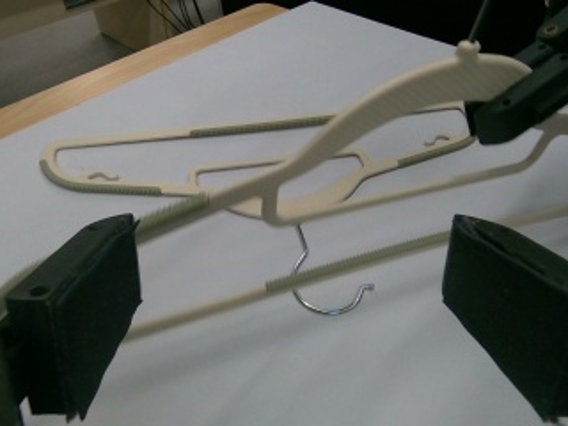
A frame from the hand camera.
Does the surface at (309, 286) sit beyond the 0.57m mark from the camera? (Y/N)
N
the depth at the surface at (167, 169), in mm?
approximately 325mm
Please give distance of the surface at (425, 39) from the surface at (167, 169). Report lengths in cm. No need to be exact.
approximately 39cm
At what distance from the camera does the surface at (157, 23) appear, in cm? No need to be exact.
approximately 157cm
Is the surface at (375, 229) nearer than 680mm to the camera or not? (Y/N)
Y
